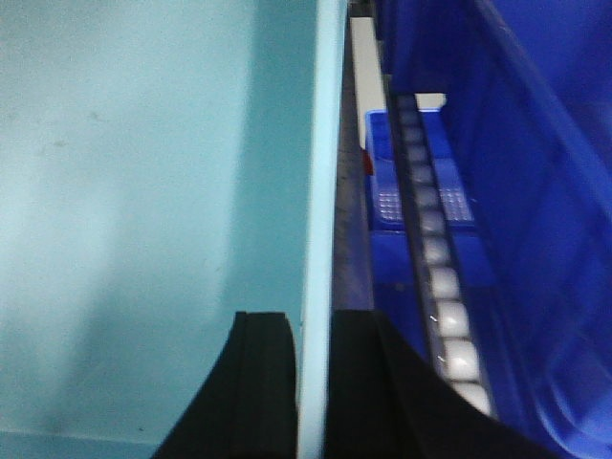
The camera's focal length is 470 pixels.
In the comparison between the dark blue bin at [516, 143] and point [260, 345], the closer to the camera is point [260, 345].
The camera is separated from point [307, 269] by 13.6 cm.
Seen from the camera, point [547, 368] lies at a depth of 33.7 cm.
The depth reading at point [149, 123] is 20.8 cm.
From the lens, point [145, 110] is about 20.9 cm away.
